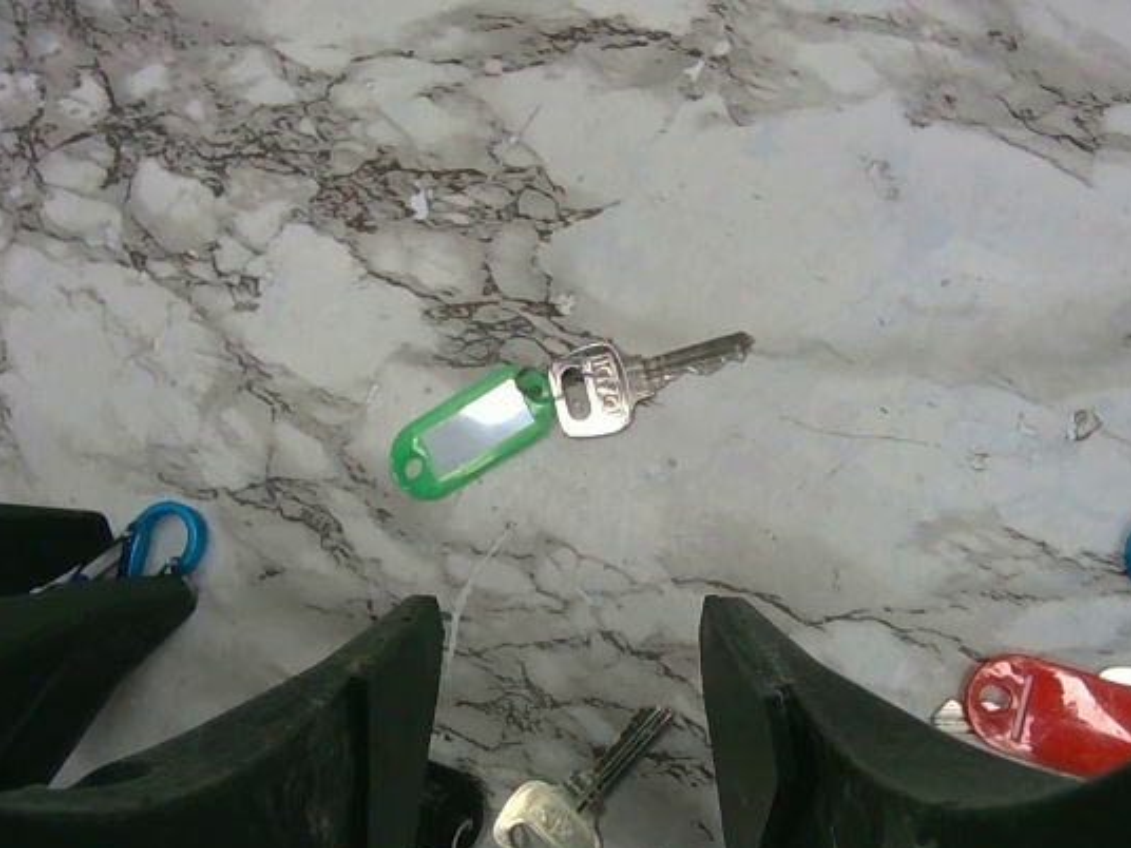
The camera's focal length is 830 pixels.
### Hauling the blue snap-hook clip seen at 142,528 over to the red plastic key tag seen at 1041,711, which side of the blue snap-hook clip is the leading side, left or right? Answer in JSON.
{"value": "right"}

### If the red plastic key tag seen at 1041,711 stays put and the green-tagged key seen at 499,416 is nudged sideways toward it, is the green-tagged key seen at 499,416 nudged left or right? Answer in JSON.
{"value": "right"}

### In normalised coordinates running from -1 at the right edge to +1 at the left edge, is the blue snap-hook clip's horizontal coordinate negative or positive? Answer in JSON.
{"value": "positive"}

